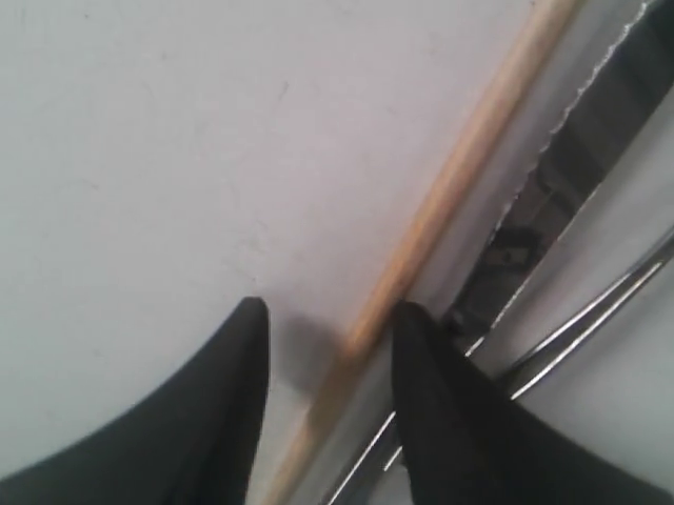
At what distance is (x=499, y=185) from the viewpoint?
0.413ft

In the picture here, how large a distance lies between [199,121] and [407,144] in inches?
2.01

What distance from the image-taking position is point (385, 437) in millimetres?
144

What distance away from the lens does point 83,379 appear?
142 millimetres

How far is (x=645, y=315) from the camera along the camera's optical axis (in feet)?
0.441

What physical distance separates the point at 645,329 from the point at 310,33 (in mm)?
113

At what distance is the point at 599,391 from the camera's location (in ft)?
0.464

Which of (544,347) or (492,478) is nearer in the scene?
(492,478)

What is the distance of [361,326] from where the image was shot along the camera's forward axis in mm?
137

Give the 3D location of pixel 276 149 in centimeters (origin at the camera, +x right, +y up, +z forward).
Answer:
(-1.5, 2.0, 12.8)

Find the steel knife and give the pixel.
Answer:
(600, 117)

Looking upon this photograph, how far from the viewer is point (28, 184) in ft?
0.430

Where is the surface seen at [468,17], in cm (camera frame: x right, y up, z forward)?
(3.0, 4.8, 11.8)

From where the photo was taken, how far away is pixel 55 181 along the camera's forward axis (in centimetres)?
13.1

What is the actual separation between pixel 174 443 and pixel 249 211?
6.9 centimetres

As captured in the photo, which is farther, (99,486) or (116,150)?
(116,150)

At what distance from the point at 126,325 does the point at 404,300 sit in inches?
2.89

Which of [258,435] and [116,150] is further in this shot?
[116,150]

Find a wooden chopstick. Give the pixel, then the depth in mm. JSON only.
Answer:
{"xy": [453, 201], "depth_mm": 128}
